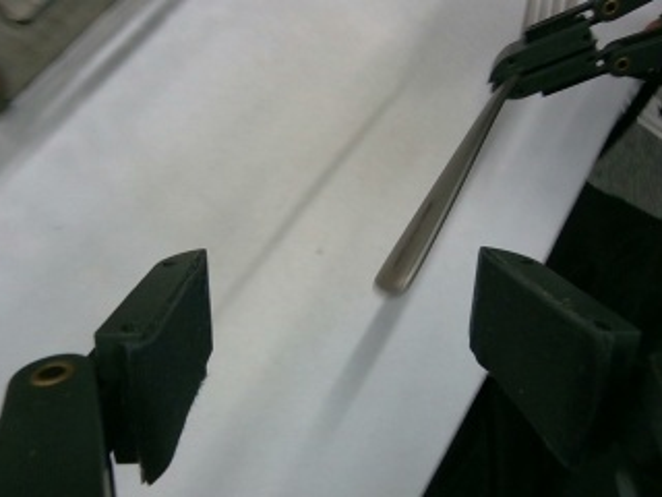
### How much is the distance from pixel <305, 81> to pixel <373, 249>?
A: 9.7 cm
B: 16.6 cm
A

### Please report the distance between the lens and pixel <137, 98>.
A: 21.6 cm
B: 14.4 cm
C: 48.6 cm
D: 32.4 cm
A

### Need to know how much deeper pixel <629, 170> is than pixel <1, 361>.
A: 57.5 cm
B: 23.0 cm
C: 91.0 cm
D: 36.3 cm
C

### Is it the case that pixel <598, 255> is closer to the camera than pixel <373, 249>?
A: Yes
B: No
B

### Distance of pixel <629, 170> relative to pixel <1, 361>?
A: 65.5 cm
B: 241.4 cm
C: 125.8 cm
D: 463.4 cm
C

